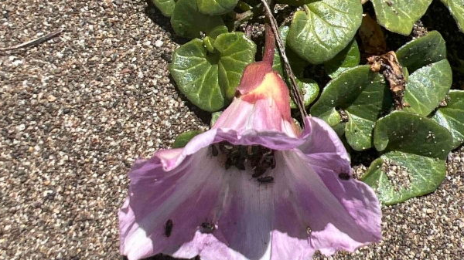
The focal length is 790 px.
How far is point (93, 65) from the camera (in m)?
0.157
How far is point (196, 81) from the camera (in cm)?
15.2
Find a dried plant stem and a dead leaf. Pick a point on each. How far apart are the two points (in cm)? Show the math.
Dried plant stem: at (271, 21), depth ≈ 14.7 cm
Dead leaf: at (390, 74), depth ≈ 15.6 cm
Offset across the image ≈ 2.6 cm
Depth offset = 15.6 - 14.7 = 0.9 cm
Distance = √(offset across the image² + depth offset²) = √(2.6² + 0.9²) = 2.8 cm
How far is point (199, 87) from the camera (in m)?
0.151
